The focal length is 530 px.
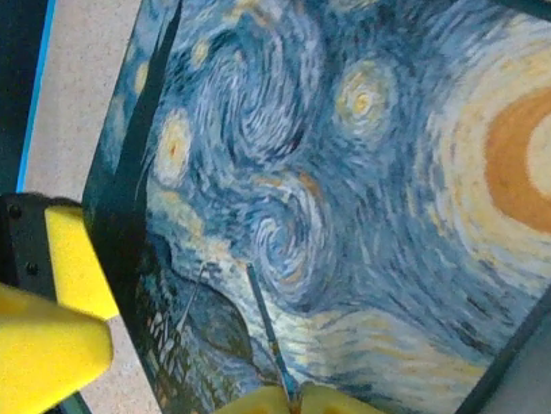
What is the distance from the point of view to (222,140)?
5.28 inches

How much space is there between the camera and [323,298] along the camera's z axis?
0.325ft

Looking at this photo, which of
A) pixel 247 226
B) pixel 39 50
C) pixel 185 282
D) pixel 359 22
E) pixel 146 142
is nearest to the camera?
pixel 359 22

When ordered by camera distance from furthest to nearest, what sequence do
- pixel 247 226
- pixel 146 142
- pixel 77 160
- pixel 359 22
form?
pixel 77 160 > pixel 146 142 > pixel 247 226 > pixel 359 22

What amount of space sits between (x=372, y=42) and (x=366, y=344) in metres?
0.054

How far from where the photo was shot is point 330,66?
10.5cm

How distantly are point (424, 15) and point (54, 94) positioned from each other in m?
0.546

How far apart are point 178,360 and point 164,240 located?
0.114ft

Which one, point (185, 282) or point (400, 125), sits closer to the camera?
point (400, 125)

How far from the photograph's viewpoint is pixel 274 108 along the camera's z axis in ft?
0.387

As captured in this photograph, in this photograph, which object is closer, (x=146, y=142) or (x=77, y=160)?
(x=146, y=142)

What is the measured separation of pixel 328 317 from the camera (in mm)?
97

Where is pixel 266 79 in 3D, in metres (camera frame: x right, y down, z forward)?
(-0.002, -0.029, 0.121)

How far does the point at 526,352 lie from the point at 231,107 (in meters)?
0.089

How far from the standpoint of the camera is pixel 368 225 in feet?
0.305

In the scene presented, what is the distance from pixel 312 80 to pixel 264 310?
0.162 feet

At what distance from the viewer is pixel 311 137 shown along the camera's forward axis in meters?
0.108

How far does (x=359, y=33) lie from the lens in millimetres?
100

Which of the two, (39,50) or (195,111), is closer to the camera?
(195,111)

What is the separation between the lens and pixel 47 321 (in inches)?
5.48

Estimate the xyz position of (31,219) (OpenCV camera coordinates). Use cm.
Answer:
(-10.3, 0.5, 22.6)

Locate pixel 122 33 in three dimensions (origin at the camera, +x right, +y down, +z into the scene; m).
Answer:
(-0.121, -0.137, 0.422)

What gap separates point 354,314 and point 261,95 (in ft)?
0.185
